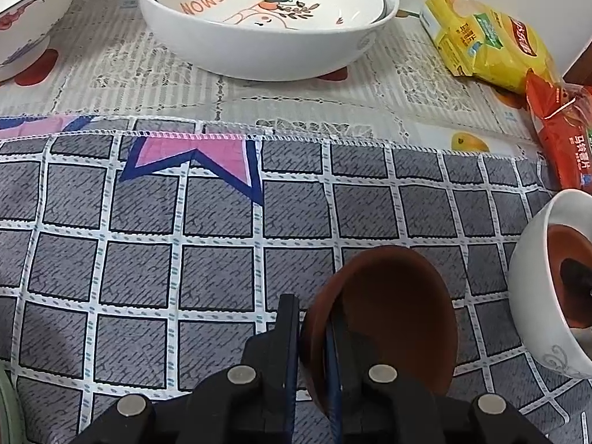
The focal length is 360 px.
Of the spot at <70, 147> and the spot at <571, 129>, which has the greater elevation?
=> spot at <571, 129>
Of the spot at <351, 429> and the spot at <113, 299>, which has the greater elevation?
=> spot at <351, 429>
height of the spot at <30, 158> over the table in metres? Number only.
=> 0.020
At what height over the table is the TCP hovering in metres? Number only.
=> 0.042
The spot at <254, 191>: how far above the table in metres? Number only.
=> 0.000
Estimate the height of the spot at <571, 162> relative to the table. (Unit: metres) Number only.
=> 0.037
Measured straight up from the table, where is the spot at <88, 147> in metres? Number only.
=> 0.016
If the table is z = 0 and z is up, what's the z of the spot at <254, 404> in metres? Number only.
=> 0.086
